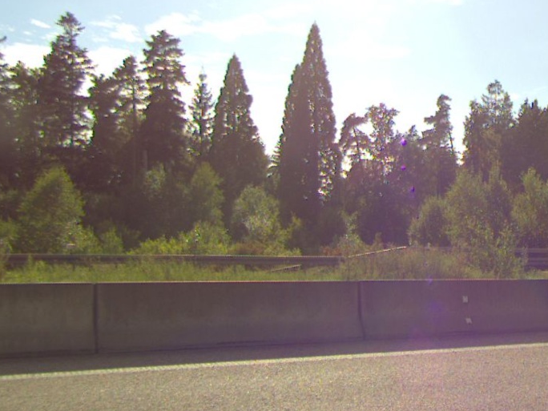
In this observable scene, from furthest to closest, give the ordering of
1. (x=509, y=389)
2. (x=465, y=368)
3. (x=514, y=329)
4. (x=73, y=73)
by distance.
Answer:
(x=73, y=73) > (x=514, y=329) > (x=465, y=368) > (x=509, y=389)

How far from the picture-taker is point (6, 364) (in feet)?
28.9

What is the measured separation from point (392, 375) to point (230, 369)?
1677mm

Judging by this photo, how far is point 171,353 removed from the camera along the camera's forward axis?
953cm

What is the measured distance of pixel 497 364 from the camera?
858 centimetres

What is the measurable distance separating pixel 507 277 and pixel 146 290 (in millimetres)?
5575

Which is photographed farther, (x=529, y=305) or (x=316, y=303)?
(x=529, y=305)

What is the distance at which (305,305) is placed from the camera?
35.8ft

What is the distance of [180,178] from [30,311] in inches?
2442

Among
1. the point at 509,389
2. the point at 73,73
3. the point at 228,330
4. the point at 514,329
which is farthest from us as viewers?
the point at 73,73

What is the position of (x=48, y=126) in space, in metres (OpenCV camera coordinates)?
(-19.97, -6.82, 77.48)

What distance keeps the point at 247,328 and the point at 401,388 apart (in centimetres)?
353

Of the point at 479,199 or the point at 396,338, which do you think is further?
the point at 479,199

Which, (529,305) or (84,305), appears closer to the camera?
(84,305)

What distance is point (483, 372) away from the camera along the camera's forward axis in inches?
325

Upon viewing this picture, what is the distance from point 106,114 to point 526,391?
71.9m

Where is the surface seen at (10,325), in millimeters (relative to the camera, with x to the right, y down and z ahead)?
(-2932, 1328, 9685)

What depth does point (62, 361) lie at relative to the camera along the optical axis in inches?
356

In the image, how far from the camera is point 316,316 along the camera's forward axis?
35.7 feet

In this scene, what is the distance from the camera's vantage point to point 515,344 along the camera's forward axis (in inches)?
397

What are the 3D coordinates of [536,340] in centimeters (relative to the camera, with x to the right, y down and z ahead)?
(365, 182, 1053)

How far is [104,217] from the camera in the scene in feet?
199

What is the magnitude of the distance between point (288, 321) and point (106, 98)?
2643 inches
